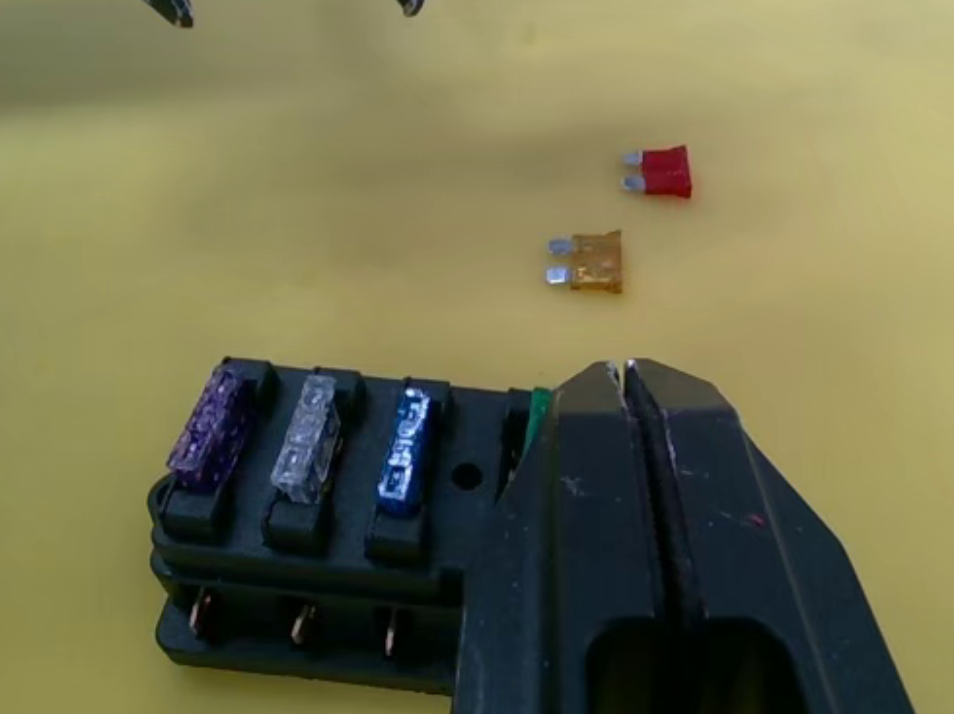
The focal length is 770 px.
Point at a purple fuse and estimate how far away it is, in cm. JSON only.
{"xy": [213, 436], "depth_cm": 11.5}
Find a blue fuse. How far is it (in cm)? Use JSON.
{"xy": [400, 495], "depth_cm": 10.9}
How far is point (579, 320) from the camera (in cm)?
18.1
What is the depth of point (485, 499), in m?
0.118
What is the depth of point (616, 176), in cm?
21.6
